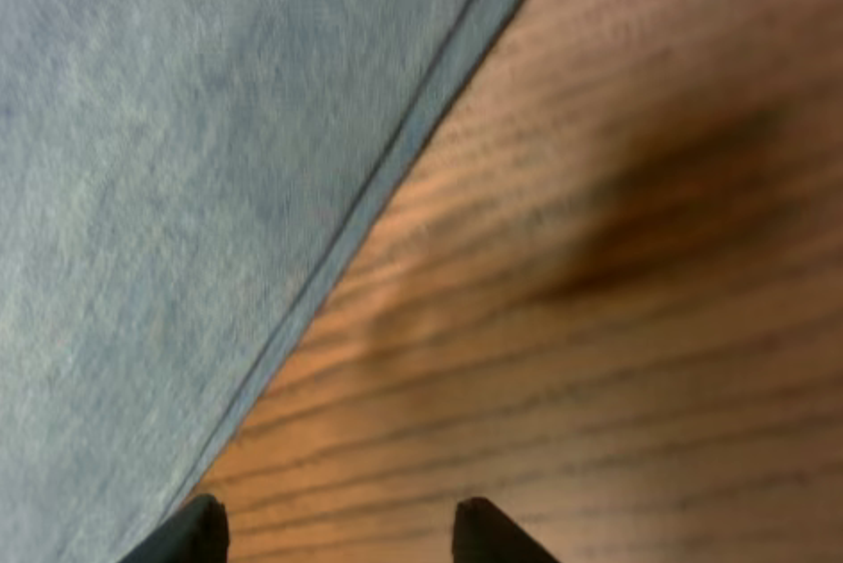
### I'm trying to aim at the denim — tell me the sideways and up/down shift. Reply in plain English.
To center the denim on the tool axis, the gripper moves 6.5 cm left and 4.2 cm up.

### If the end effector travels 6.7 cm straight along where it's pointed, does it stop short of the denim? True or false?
True

